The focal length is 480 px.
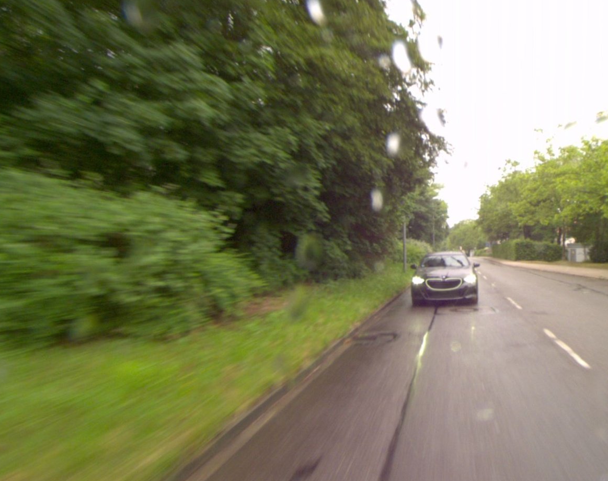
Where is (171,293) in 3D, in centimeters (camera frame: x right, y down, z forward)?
(-159, 71, 709)

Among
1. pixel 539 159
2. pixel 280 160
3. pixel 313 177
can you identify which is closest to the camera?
pixel 280 160

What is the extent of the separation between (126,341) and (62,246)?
1306mm

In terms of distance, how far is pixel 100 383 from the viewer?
17.3 feet

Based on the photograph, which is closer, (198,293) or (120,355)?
(120,355)

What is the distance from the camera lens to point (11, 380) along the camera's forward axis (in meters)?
5.59

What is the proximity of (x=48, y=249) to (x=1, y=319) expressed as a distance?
0.86 metres

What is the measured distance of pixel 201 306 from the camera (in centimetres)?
774

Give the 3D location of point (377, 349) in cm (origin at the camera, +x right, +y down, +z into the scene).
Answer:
(131, 187, 811)

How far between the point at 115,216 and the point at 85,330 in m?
1.85

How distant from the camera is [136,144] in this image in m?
9.30

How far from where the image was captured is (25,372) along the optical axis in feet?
18.0

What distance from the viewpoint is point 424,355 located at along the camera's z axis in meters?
7.33

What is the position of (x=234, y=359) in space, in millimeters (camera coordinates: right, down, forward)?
(-712, 1418, 6114)

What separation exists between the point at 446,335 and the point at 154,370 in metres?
5.13

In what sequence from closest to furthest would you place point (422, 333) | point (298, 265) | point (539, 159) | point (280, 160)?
point (422, 333) < point (280, 160) < point (298, 265) < point (539, 159)

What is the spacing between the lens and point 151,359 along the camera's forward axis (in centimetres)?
654

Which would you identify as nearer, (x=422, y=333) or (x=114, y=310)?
(x=114, y=310)

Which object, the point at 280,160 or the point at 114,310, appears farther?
the point at 280,160

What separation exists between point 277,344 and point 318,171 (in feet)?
19.8

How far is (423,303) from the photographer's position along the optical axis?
12.5m

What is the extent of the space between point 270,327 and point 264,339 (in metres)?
1.02

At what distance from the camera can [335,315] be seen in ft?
34.4
